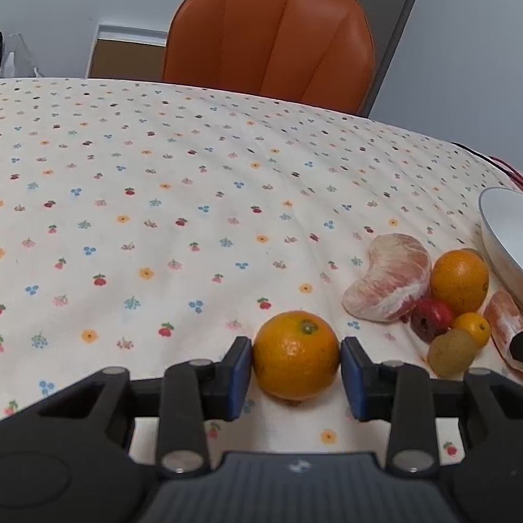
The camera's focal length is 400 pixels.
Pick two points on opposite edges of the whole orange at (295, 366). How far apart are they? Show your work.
Physical size ≈ 3.8 cm
Opposite edges: (295, 310), (295, 402)
Apparent size = 402 − 310 = 92 px
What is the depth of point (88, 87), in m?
0.367
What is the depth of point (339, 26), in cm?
83.0
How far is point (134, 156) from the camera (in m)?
0.283
